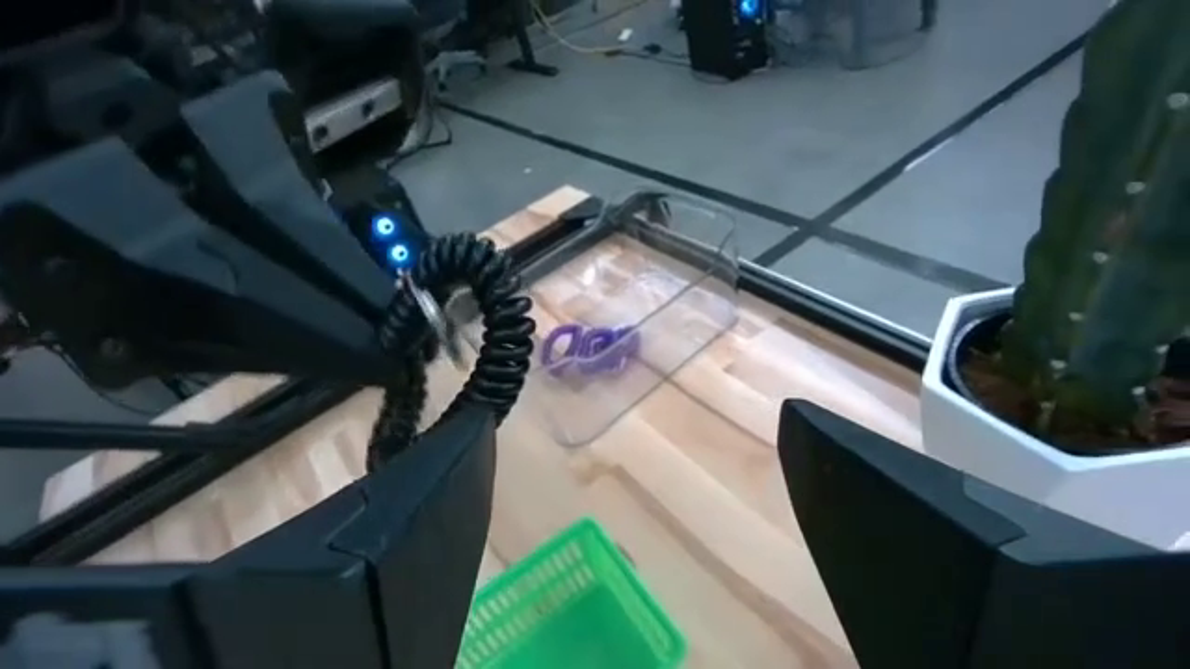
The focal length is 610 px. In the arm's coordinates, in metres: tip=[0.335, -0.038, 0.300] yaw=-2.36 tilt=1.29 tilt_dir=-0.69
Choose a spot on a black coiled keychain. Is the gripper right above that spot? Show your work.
Black coiled keychain: pixel (460, 261)
Where the gripper would land: below the picture
Gap right in the picture: about -0.029 m
Gap up in the picture: about 0.027 m
Picture right, in the arm's axes = (cos(yaw), sin(yaw)) = (cos(-2.36), sin(-2.36)) = (-0.710, -0.704)
Picture up, in the arm's axes = (-sin(yaw), cos(yaw)) = (0.704, -0.710)
Move = gap right * picture right + gap up * picture up = -0.029 * (-0.710, -0.704) + 0.027 * (0.704, -0.710) = (0.040, 0.001) m
New position = tip + move = (0.335, -0.038) + (0.040, 0.001) = (0.375, -0.037) m
Length of the move = sqrt(0.040^2 + 0.001^2) = 0.040 m
Lined up (within 0.02 m)? 0.040 >= 0.02, so no
